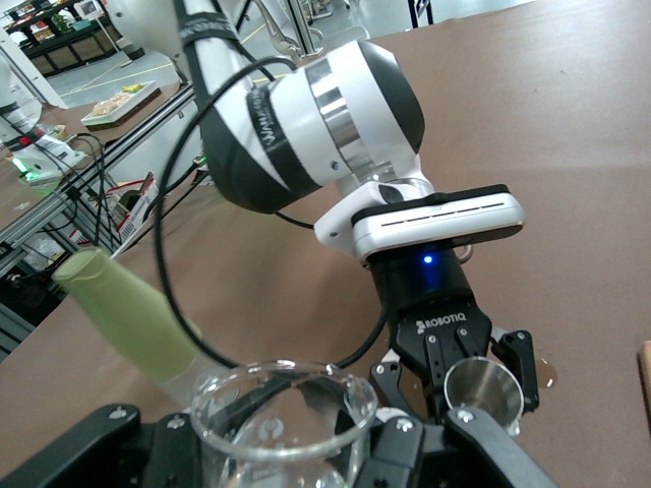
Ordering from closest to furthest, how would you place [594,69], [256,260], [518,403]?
[518,403] < [256,260] < [594,69]

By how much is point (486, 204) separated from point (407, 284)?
70mm

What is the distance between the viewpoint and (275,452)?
93 mm

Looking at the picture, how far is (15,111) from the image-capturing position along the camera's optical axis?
1.275 m

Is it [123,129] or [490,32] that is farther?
[123,129]

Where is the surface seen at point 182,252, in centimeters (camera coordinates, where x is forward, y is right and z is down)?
(73.2, -27.1, 1.3)

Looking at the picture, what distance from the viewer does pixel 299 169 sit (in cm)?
29.9

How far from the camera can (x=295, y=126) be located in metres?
0.285

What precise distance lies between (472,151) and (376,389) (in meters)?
0.533

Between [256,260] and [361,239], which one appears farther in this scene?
[256,260]

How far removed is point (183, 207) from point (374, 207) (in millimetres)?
700

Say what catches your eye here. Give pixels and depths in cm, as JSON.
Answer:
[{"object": "steel cup", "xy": [480, 386], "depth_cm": 21.0}]

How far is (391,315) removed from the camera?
26.1 centimetres

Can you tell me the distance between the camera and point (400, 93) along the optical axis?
0.270 m

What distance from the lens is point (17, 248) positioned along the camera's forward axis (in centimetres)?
122.6

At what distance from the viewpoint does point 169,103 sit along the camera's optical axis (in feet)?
5.280

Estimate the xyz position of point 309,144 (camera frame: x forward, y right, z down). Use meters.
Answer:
(0.287, -0.014, -0.074)

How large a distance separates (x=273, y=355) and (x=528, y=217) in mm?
382
